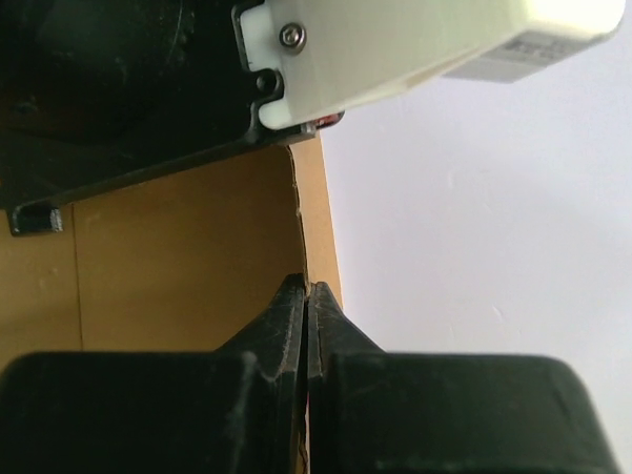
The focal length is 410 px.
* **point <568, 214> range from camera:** 0.468 meters.
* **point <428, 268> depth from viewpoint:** 0.543 meters.
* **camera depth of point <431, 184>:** 0.531 meters.
